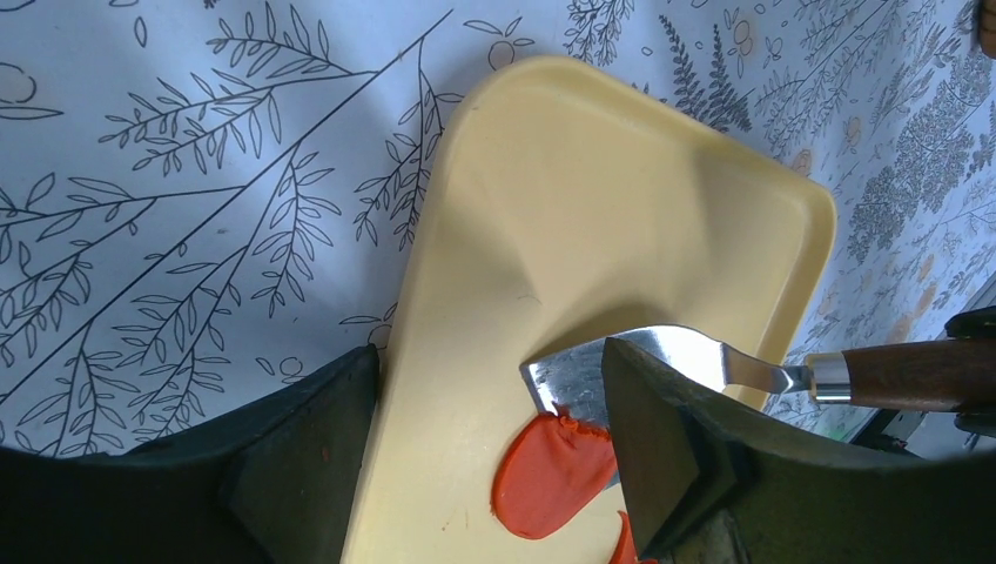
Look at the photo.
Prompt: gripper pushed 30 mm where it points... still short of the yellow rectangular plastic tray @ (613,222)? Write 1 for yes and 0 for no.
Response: 1

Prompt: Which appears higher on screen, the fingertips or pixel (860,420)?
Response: the fingertips

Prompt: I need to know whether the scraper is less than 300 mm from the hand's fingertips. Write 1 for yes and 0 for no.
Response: 1

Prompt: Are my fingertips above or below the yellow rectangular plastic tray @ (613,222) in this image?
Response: below

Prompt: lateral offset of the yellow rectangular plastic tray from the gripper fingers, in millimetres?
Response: right 43 mm

